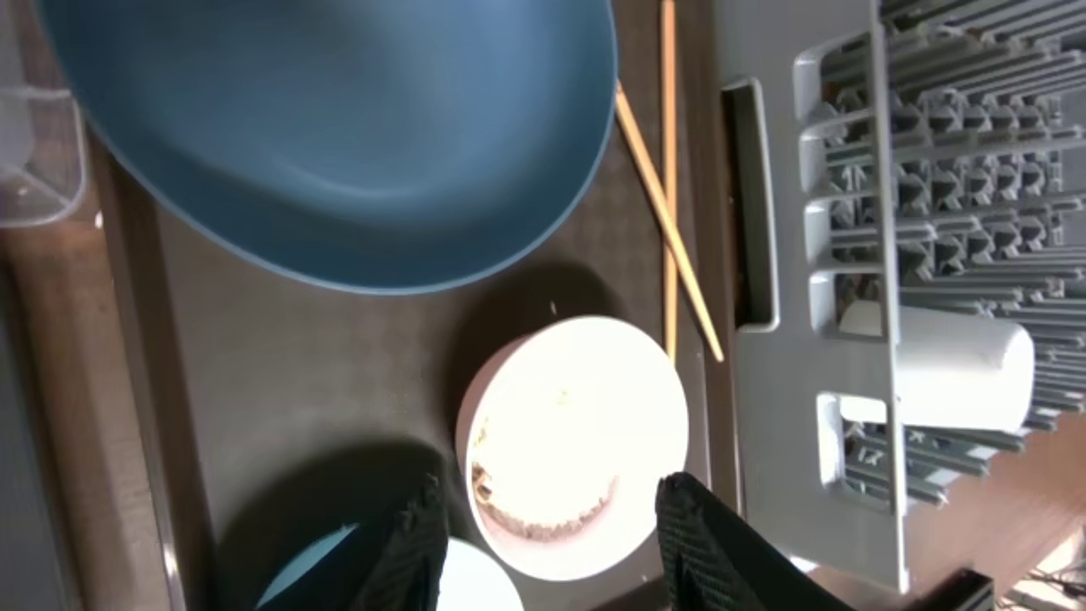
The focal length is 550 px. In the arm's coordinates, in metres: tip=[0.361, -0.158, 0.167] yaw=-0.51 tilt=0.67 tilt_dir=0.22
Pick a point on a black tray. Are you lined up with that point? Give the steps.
Black tray: pixel (299, 379)
Going straight down, the gripper lands at: (347, 373)
Gap right in the image ≈ -0.020 m
Gap up in the image ≈ -0.002 m
Image right, in the arm's axes = (cos(yaw), sin(yaw)) = (cos(-0.51), sin(-0.51)) = (0.873, -0.488)
Image up, in the arm's axes = (-sin(yaw), cos(yaw)) = (0.488, 0.873)
Move = gap right * image right + gap up * image up = -0.020 * (0.873, -0.488) + (-0.002) * (0.488, 0.873) = (-0.018, 0.008) m
Goal = tip + move = (0.361, -0.158) + (-0.018, 0.008) = (0.343, -0.150) m
Length of the move = sqrt((-0.018)^2 + 0.008^2) = 0.01970 m
Lined up (within 0.02 m)? 0.01970 < 0.02, so yes
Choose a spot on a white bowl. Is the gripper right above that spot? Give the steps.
White bowl: pixel (594, 357)
Going straight down, the gripper lands at: (347, 373)
Gap right in the image ≈ 0.116 m
Gap up in the image ≈ 0.003 m
Image right, in the arm's axes = (cos(yaw), sin(yaw)) = (cos(-0.51), sin(-0.51)) = (0.873, -0.488)
Image up, in the arm's axes = (-sin(yaw), cos(yaw)) = (0.488, 0.873)
Move = gap right * image right + gap up * image up = 0.116 * (0.873, -0.488) + 0.003 * (0.488, 0.873) = (0.103, -0.054) m
Goal = tip + move = (0.361, -0.158) + (0.103, -0.054) = (0.464, -0.212) m
Length of the move = sqrt(0.103^2 + (-0.054)^2) = 0.116 m
Lined up (within 0.02 m)? 0.116 >= 0.02, so no
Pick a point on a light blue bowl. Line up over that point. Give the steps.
Light blue bowl: pixel (367, 134)
Going straight down, the gripper lands at: (347, 373)
Gap right in the image ≈ 0.008 m
Gap up in the image ≈ 0.104 m
Image right, in the arm's axes = (cos(yaw), sin(yaw)) = (cos(-0.51), sin(-0.51)) = (0.873, -0.488)
Image up, in the arm's axes = (-sin(yaw), cos(yaw)) = (0.488, 0.873)
Move = gap right * image right + gap up * image up = 0.008 * (0.873, -0.488) + 0.104 * (0.488, 0.873) = (0.058, 0.087) m
Goal = tip + move = (0.361, -0.158) + (0.058, 0.087) = (0.419, -0.071) m
Length of the move = sqrt(0.058^2 + 0.087^2) = 0.105 m
Lined up before moving (within 0.02 m)? 0.105 >= 0.02, so no
